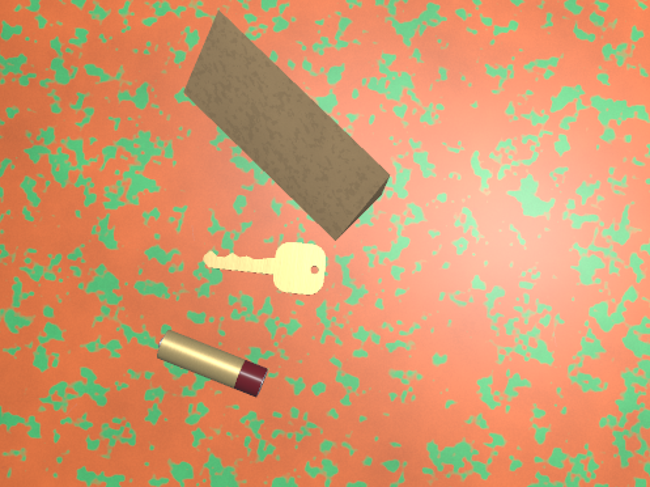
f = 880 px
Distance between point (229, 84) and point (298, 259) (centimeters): 8.8
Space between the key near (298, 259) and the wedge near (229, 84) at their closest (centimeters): 0.7
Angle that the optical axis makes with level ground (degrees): 83
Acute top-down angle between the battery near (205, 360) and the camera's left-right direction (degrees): 21
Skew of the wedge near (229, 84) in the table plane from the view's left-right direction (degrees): 44
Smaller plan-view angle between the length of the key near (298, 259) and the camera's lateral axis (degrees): 6
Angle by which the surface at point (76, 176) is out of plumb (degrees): 90
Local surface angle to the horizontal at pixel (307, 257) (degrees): 0
